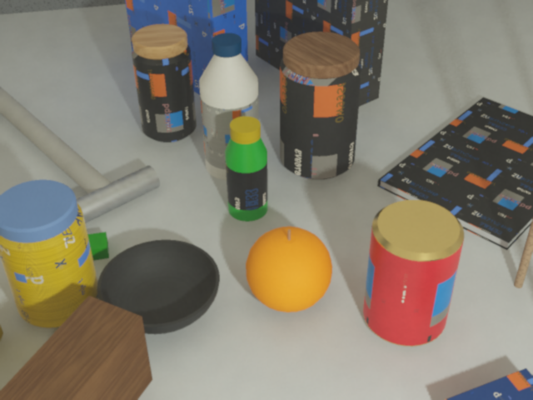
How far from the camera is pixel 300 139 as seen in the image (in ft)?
2.60

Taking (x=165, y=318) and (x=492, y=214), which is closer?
(x=165, y=318)

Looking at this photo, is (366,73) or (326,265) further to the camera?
(366,73)

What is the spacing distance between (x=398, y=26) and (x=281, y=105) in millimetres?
412

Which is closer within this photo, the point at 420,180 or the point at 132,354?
the point at 132,354

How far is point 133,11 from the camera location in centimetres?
101.2

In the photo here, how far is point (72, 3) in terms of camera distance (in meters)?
1.18

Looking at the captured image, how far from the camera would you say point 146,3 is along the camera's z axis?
3.207 ft

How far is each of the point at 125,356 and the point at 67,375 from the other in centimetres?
5.0

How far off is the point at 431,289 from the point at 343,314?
10.4 cm

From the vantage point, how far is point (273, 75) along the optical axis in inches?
39.83

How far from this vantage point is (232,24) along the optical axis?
904mm

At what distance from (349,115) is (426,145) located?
12.9 centimetres

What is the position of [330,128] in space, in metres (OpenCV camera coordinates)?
(0.067, -0.075, 0.779)

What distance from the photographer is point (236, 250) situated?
73.9cm

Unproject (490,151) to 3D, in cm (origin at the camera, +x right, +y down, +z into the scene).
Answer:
(25.7, -5.6, 84.9)

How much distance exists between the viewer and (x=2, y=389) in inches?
20.32

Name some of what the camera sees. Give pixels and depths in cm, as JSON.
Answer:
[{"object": "bottle", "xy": [225, 98], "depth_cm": 76.1}]
